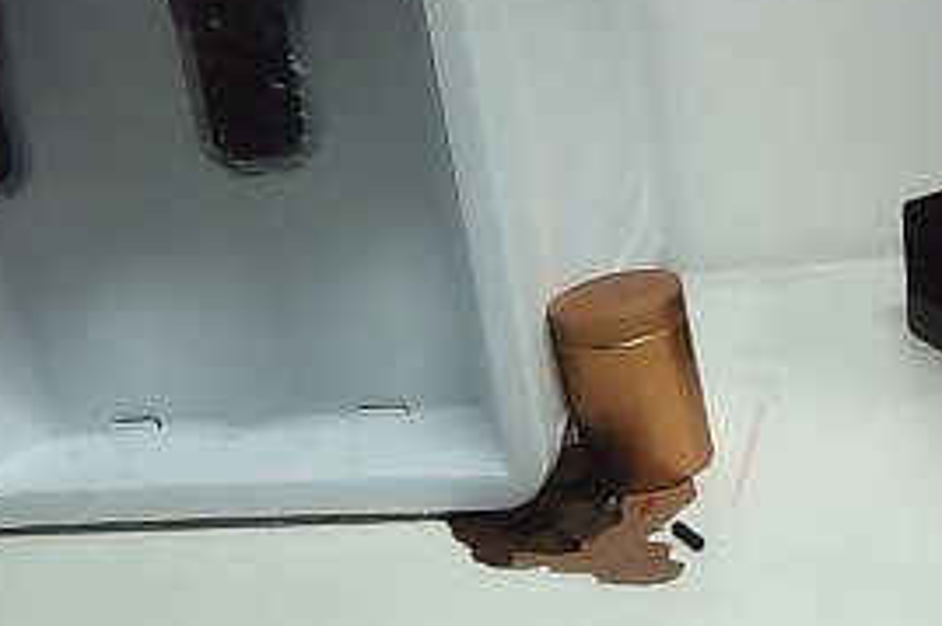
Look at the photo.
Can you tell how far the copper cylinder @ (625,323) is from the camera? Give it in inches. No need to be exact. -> approximately 21 in
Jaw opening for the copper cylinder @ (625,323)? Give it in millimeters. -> approximately 46 mm
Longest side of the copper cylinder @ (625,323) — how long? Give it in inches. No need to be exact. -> approximately 3 in
